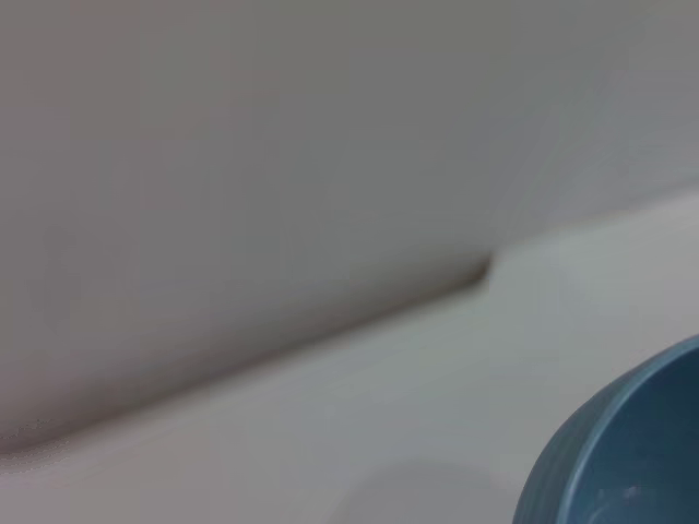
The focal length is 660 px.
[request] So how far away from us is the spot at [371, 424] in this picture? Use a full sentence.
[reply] The z-distance from the camera to the spot at [371, 424] is 0.351 m.
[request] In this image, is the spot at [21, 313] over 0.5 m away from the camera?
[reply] No
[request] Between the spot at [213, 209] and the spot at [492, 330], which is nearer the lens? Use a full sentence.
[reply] Between the spot at [492, 330] and the spot at [213, 209], the lens is nearest to the spot at [213, 209].
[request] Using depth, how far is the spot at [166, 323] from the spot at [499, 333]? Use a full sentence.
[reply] Measured point to point, the spot at [166, 323] and the spot at [499, 333] are 0.204 m apart.
